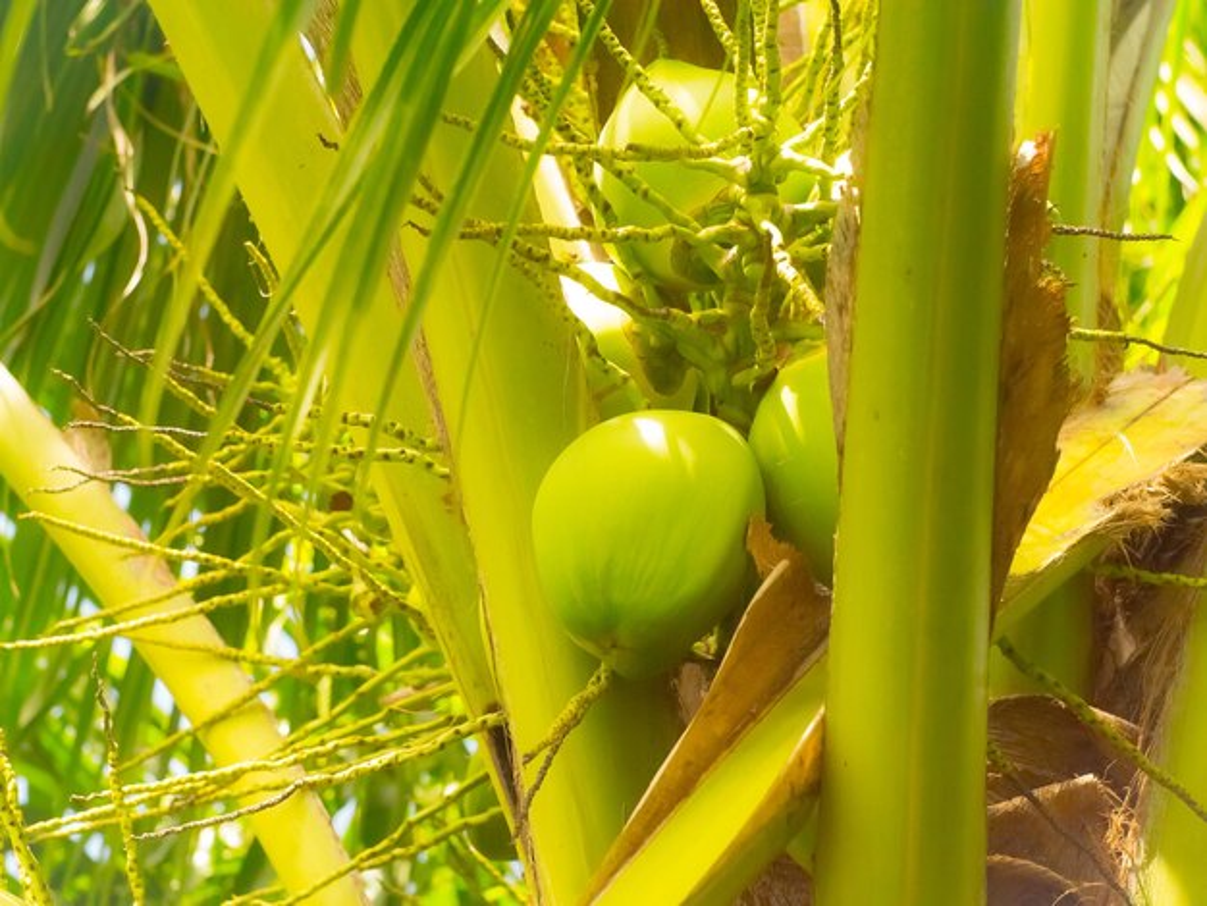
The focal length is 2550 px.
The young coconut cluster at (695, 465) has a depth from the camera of 2.03 meters.
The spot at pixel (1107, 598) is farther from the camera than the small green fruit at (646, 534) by 0.42 meters.
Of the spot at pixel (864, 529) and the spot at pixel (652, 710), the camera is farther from the spot at pixel (652, 710).
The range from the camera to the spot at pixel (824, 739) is 1.96 meters.
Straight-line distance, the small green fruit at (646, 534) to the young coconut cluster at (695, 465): 0.07 meters.
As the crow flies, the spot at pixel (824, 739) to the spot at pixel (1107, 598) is 0.58 meters.
